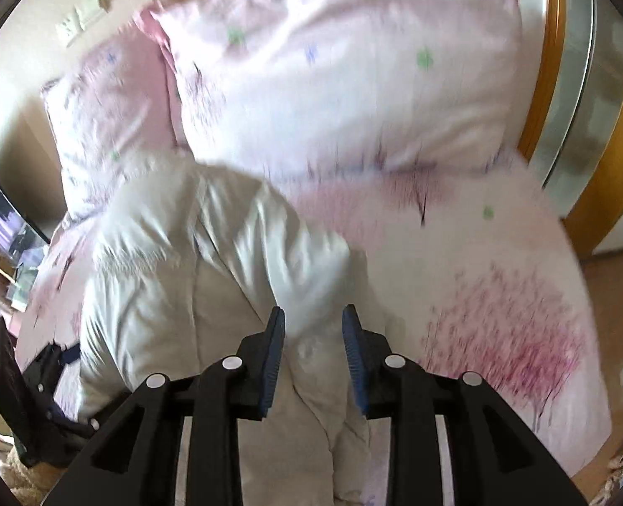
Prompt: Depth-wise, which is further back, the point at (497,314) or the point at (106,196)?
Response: the point at (106,196)

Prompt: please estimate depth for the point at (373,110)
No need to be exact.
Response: 0.28 metres

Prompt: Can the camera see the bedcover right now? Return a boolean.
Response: true

